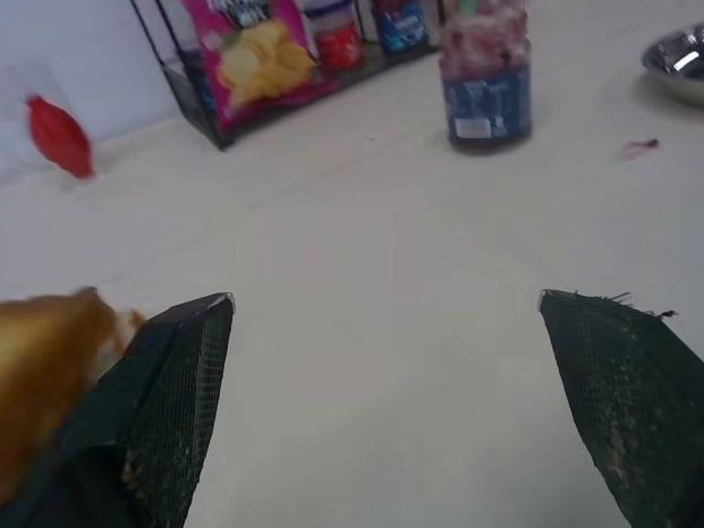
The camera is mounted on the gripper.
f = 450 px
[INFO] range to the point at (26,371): 0.176 m
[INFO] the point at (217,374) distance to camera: 0.090 m
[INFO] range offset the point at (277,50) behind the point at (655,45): 0.136 m
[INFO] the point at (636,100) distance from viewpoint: 0.321 m
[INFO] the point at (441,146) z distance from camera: 0.342 m
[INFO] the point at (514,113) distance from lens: 0.295 m
